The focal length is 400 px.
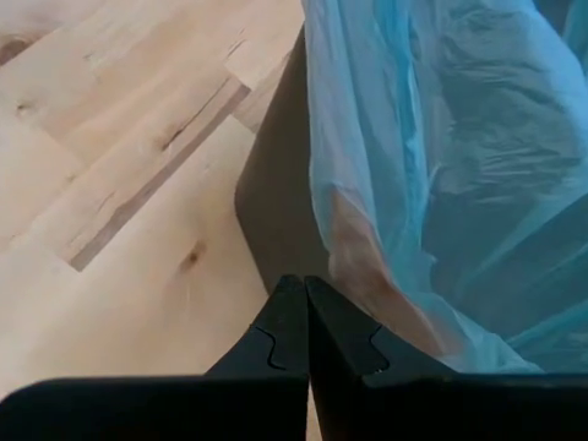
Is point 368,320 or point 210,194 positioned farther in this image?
point 210,194

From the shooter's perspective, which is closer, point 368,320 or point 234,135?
point 368,320

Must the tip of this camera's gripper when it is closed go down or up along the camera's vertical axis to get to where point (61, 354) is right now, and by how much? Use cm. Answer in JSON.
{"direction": "down", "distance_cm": 6.2}

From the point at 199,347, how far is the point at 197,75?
21.0 centimetres

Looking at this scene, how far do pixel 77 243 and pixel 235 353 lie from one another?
22.9 cm

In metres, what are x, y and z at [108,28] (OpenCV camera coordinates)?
(-0.141, -0.146, 0.293)

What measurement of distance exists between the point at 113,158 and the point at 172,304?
110 millimetres

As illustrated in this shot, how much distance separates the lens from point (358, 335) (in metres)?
0.070

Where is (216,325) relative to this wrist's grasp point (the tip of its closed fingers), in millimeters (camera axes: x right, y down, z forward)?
(-58, 54, 166)

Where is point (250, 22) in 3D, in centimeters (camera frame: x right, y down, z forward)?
(-3.9, -17.6, 35.1)

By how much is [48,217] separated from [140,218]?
5.7 centimetres

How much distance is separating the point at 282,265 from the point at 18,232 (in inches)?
6.64

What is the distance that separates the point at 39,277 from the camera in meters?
0.235

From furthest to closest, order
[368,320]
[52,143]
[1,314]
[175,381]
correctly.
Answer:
[52,143]
[1,314]
[368,320]
[175,381]

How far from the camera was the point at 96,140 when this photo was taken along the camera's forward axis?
0.270 m

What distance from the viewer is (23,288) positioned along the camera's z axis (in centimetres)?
23.0

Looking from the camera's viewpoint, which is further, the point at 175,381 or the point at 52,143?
the point at 52,143

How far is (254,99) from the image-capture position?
13.11 inches

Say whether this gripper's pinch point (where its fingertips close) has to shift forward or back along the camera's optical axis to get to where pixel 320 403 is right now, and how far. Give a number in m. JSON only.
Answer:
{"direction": "back", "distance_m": 0.029}

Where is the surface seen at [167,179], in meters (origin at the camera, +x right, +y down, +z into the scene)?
(-0.093, -0.030, 0.285)

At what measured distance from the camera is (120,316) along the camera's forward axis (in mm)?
250

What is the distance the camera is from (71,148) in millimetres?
261

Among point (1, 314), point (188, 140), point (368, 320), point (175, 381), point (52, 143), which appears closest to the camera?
point (175, 381)

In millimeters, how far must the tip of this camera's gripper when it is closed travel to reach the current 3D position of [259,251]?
181

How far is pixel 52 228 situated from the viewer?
0.244 meters

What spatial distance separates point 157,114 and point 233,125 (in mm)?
60

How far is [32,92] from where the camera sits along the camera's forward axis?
259 mm
